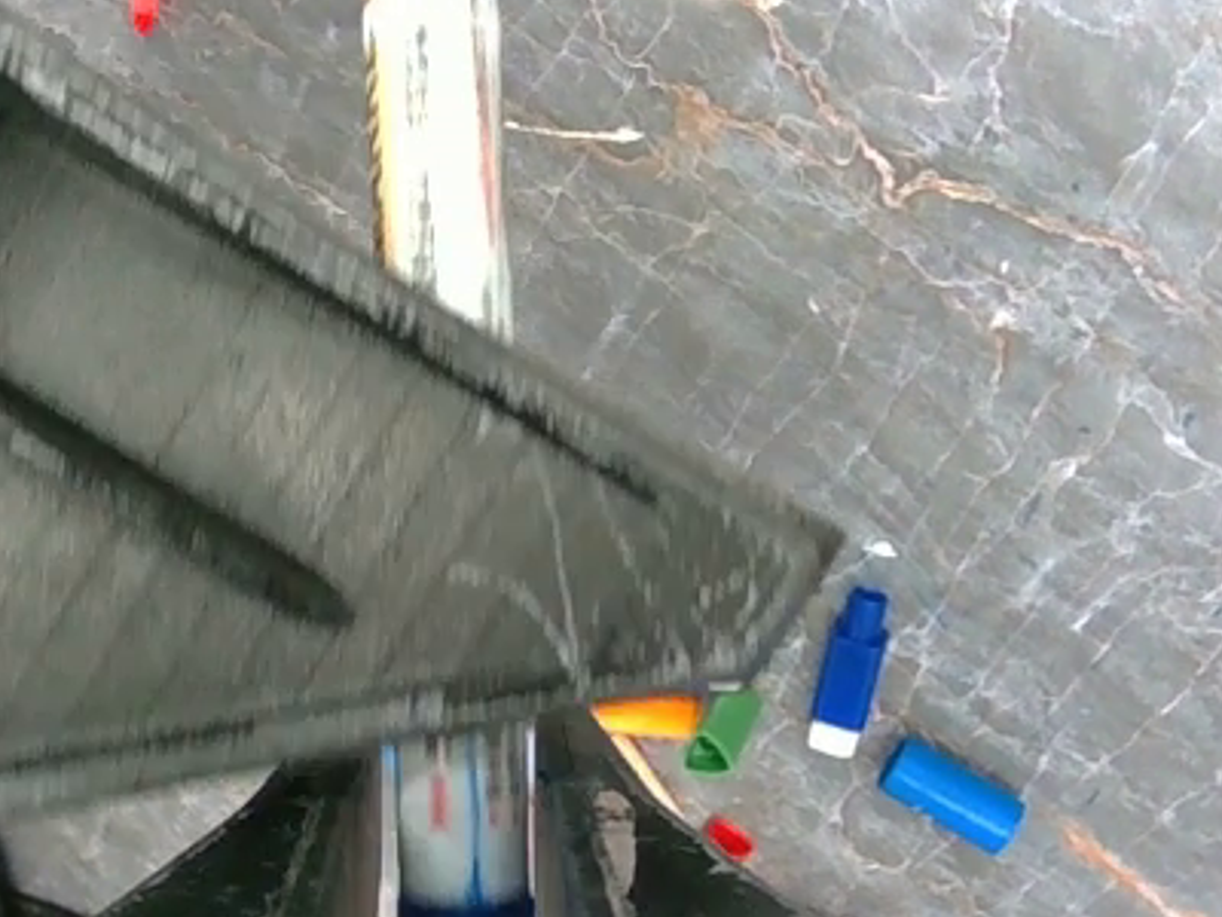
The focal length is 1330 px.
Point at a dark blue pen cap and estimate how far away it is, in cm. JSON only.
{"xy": [924, 780], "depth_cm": 30.8}
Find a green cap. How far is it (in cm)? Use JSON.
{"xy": [725, 732], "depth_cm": 31.4}
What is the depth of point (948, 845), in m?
0.33
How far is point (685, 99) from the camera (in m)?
0.28
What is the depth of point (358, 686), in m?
0.10
